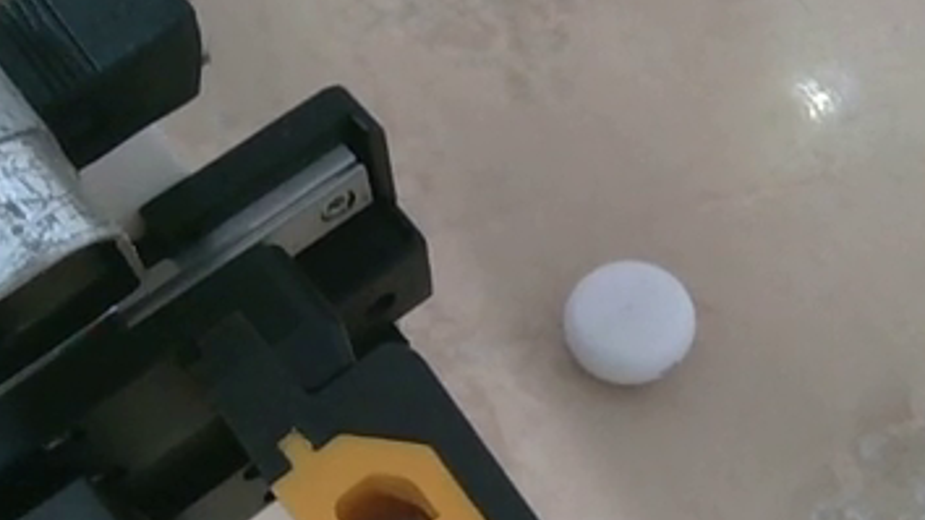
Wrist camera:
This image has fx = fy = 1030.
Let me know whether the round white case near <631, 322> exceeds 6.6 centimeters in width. no
